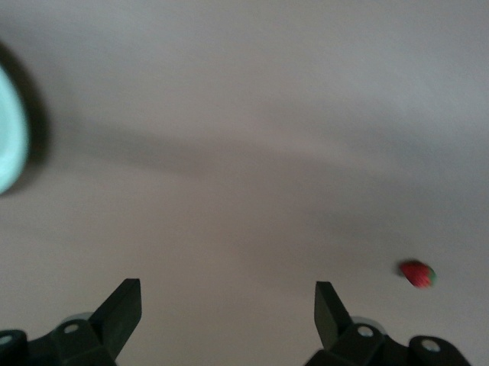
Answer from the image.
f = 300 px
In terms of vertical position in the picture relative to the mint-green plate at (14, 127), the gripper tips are further down.
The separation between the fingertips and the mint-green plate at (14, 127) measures 0.293 metres.
